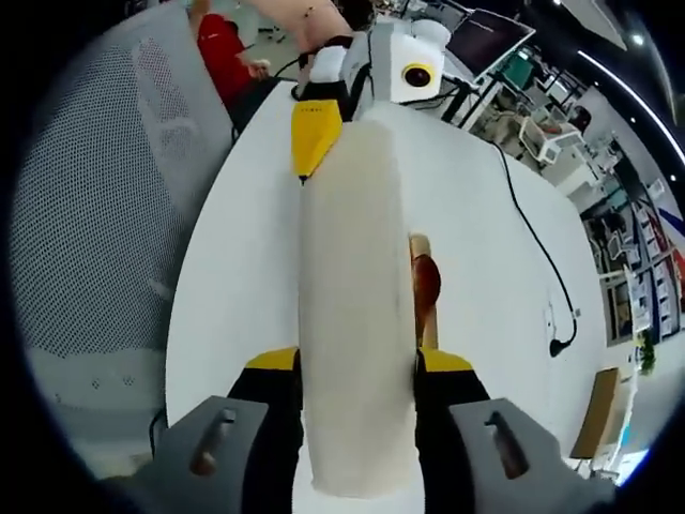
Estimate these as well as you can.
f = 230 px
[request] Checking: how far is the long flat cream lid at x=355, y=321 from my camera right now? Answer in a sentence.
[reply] From the lens, the long flat cream lid at x=355, y=321 is about 94mm away.
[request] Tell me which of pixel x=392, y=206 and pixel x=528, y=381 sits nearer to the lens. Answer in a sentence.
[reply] Comparing how far pixel x=392, y=206 and pixel x=528, y=381 are from the camera, the nearer is pixel x=392, y=206.
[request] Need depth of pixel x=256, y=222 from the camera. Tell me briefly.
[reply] The estimated depth of pixel x=256, y=222 from the camera is 243mm.
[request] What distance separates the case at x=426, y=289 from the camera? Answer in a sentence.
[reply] The distance from the camera to the case at x=426, y=289 is 230mm.
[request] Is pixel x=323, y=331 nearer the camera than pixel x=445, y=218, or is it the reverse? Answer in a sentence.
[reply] Between pixel x=323, y=331 and pixel x=445, y=218, the lens is nearest to pixel x=323, y=331.
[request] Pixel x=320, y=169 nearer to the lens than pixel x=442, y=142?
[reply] yes
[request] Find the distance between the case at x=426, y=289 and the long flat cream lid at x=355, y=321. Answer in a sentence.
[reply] The distance of the case at x=426, y=289 from the long flat cream lid at x=355, y=321 is about 156mm.
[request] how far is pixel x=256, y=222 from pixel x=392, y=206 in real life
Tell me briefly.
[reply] From pixel x=392, y=206 to pixel x=256, y=222 it is 188mm.
